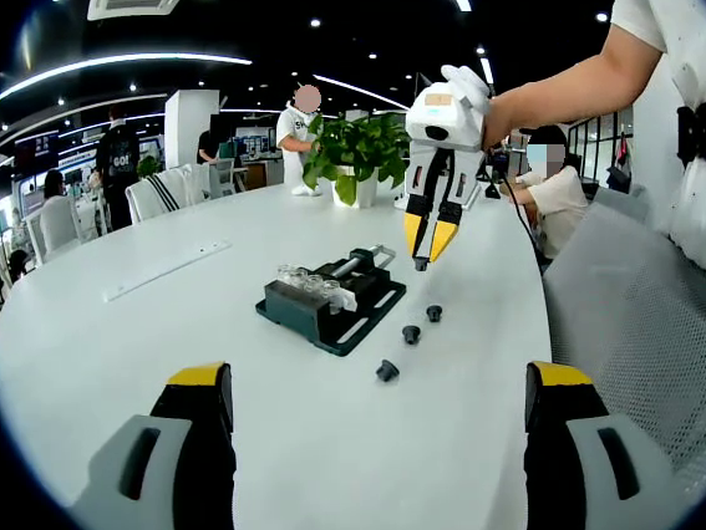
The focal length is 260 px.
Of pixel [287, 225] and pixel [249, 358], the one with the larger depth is pixel [287, 225].
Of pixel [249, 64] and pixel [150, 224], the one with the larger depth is pixel [249, 64].
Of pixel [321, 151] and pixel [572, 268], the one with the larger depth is pixel [321, 151].
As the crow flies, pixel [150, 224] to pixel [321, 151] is 66.0 centimeters.
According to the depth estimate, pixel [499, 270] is 40.7 centimeters from the camera.
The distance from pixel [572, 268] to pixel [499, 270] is 13.3 centimeters.
